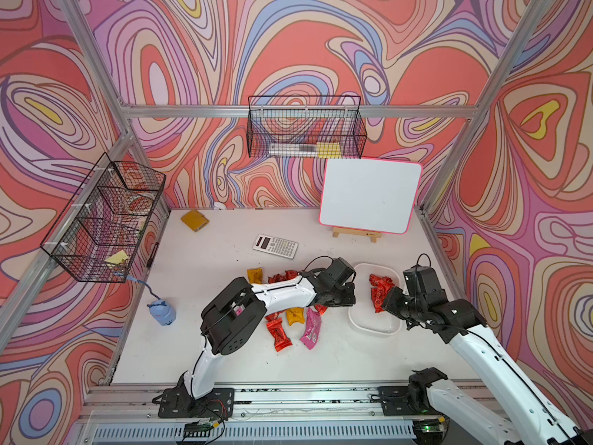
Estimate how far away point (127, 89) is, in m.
0.866
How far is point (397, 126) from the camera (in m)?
0.984
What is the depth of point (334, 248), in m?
1.092
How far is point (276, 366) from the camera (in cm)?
83.0
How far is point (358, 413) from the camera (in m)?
0.743
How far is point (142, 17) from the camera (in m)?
0.732
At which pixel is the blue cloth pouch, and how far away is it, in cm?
(165, 315), 85.7 cm
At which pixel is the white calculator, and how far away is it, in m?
(271, 245), 1.082 m
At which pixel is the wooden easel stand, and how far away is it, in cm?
(374, 236), 106.8 cm
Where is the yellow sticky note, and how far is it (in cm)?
(121, 256), 72.9 cm
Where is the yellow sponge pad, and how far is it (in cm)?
(194, 219), 118.1 cm
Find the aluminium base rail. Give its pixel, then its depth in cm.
(323, 414), 74.1 cm
